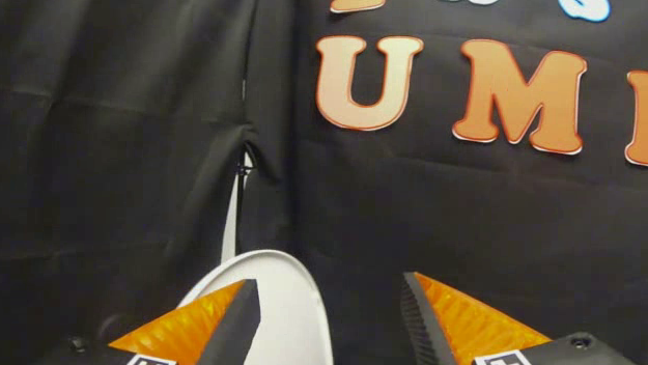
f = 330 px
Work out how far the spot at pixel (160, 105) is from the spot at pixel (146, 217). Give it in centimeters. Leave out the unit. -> 42.0
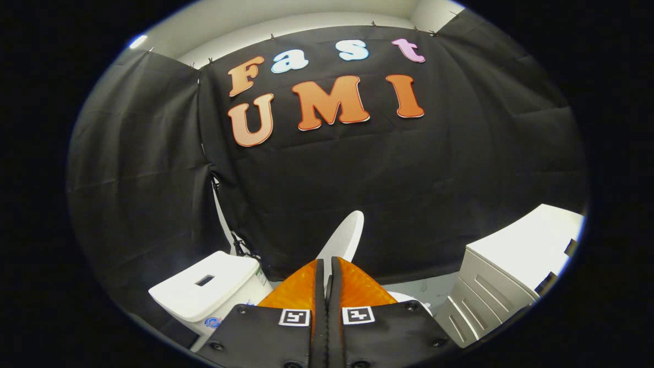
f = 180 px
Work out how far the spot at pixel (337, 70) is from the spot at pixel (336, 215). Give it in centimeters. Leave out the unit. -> 101.7
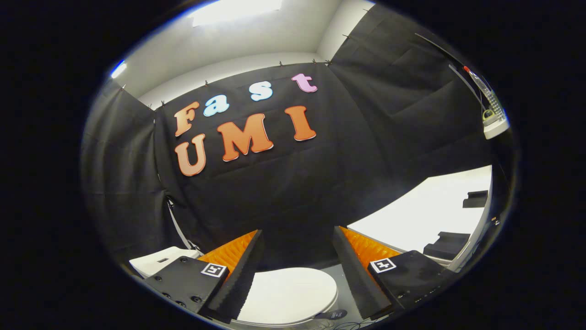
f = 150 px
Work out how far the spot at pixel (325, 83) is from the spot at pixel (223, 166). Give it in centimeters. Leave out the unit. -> 98.3
